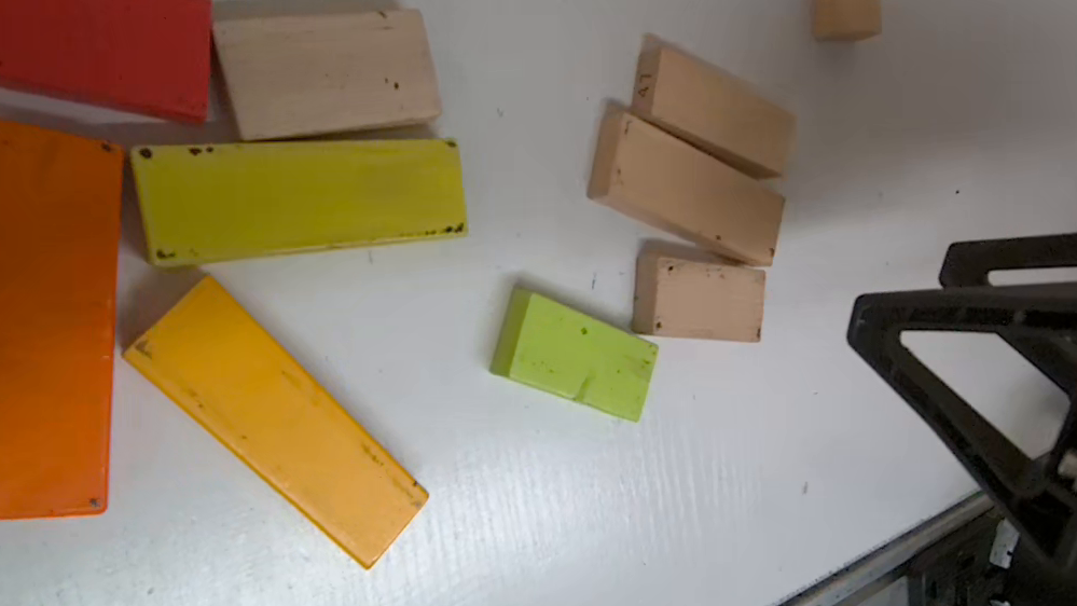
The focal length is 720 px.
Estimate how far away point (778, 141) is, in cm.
30.2
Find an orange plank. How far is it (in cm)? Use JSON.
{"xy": [42, 285], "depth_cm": 17.3}
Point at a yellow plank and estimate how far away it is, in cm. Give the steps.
Position in the image: (207, 352)
Edges: (166, 314), (391, 540)
Size in the image = √((391 − 166)² + (540 − 314)²) = 319 px
Real size ≈ 8.7 cm
Depth = focal length × real size ÷ size in the image = 720 × 8.7 ÷ 319 = 19.6 cm
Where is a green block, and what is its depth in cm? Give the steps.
Position in the image: (574, 356)
Edges: (562, 395), (590, 318)
Size in the image = √((590 − 562)² + (395 − 318)²) = 82 px
Real size ≈ 2.8 cm
Depth = focal length × real size ÷ size in the image = 720 × 2.8 ÷ 82 = 24.6 cm
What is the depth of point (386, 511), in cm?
22.4
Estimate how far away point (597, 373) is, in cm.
26.2
